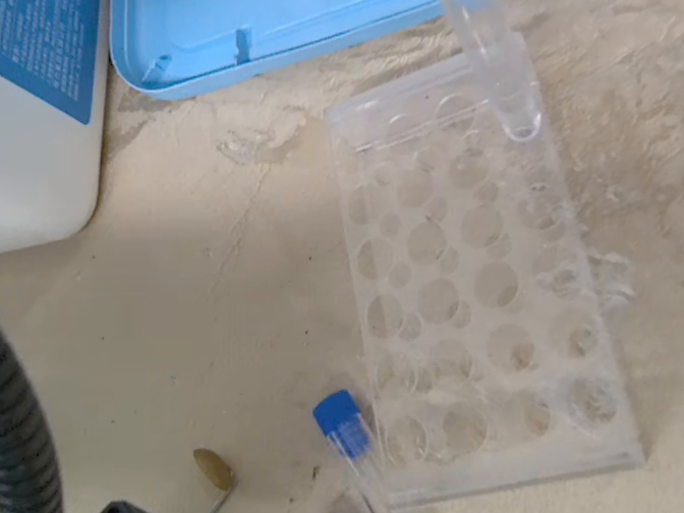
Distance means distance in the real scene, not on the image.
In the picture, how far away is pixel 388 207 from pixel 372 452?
0.088 m

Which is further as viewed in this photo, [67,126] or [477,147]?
[67,126]

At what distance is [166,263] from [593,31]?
7.92 inches

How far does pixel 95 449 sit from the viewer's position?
310 millimetres

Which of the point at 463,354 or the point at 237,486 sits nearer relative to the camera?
the point at 463,354

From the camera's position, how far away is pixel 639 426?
222mm

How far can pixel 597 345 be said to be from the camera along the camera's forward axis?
0.759 feet

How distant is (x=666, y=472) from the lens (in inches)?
8.57

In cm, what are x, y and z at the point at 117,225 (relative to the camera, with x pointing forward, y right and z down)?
(33.1, -10.9, -1.5)

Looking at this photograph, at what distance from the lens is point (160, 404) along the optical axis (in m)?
0.300

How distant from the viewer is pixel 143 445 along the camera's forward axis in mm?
300

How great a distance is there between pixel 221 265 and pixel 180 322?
1.18 inches

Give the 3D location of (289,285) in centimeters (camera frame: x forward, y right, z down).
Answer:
(28.5, -2.2, 1.1)

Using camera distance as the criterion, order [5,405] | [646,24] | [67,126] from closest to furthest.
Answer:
[5,405], [646,24], [67,126]

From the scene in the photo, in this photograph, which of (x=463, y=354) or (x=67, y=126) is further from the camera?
(x=67, y=126)

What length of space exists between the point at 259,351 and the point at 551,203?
12.8 centimetres

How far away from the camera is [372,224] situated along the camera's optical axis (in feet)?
0.903

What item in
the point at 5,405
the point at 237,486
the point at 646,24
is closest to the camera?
the point at 5,405

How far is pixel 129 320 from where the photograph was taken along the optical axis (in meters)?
0.317

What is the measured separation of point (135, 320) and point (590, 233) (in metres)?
0.199

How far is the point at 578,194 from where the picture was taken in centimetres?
24.5

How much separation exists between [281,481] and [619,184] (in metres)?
0.162

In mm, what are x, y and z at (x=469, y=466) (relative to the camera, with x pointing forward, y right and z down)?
(241, 44, 67)
